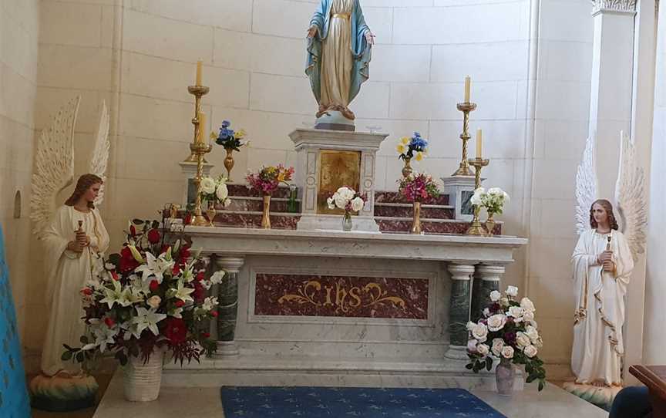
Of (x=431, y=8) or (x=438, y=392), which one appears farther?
(x=431, y=8)

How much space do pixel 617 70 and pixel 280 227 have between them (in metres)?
4.09

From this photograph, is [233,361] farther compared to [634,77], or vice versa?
[634,77]

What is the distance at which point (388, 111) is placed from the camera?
9625mm

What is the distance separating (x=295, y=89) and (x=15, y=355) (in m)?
4.67

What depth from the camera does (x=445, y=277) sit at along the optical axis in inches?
296

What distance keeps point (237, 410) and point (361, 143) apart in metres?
2.87

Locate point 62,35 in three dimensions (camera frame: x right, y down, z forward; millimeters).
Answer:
(-2809, -1807, 8125)

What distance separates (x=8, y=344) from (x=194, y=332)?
4.66 feet

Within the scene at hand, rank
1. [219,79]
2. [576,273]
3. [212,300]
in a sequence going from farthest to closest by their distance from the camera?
[219,79]
[576,273]
[212,300]

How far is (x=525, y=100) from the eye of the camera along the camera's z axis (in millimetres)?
8945

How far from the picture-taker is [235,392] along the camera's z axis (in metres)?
6.70

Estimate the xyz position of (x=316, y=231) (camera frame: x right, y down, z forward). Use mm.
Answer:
(-150, 205, 7059)

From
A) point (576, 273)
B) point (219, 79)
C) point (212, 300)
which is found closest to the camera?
point (212, 300)

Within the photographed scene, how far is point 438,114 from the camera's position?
957 cm

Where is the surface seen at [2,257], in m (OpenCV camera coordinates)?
(-2.58, 0.38, 6.10)

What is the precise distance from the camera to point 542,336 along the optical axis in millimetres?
8750

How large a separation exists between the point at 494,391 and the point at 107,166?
15.0ft

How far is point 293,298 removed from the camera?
7289mm

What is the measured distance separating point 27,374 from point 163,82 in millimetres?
3431

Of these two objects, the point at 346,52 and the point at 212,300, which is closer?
the point at 212,300

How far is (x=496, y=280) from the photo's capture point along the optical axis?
7465 millimetres

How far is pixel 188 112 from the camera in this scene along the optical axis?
8922 mm
